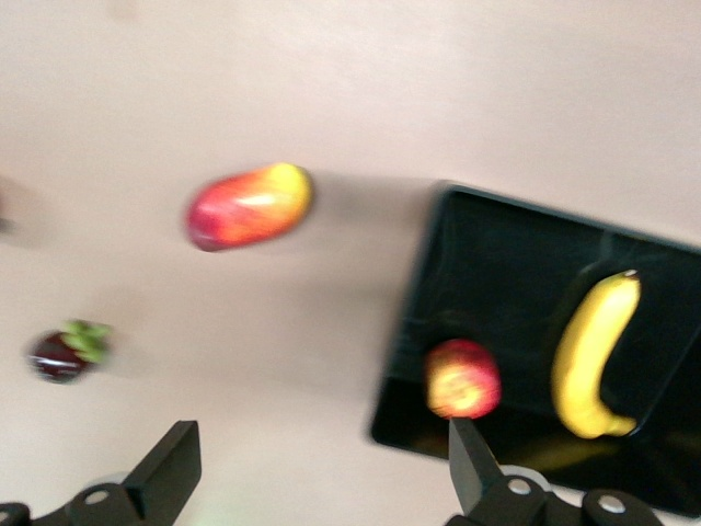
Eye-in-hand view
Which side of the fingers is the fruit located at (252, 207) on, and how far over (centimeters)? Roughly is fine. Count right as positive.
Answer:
-8
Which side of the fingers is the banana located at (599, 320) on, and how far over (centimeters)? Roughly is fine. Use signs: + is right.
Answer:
+25
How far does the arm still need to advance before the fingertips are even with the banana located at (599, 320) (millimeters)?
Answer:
244
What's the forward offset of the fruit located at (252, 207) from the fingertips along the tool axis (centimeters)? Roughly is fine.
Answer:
21
